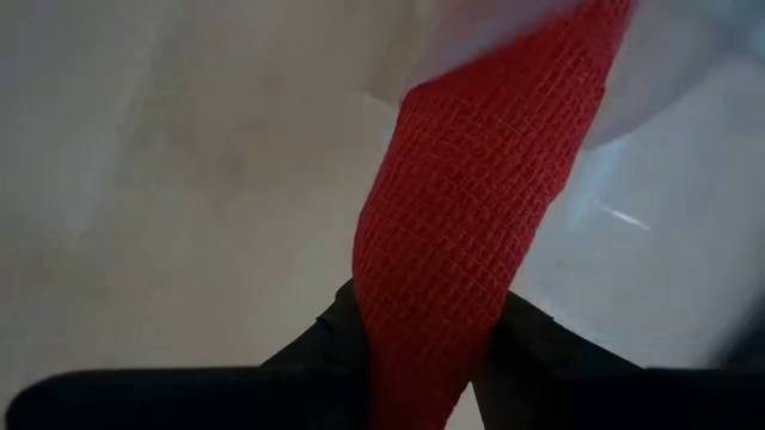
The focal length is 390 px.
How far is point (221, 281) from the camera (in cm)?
19.7
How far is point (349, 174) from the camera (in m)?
0.200
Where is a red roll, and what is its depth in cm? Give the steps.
Position in the image: (493, 126)
Endpoints: (371, 400), (533, 30)
Size in pixels = √((533 - 371)² + (400 - 30)²) = 404 px
Physical size ≈ 7.4 cm
Depth = focal length × physical size / size in pixels = 390 × 7.4 / 404 = 7.1 cm
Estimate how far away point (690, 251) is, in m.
0.294
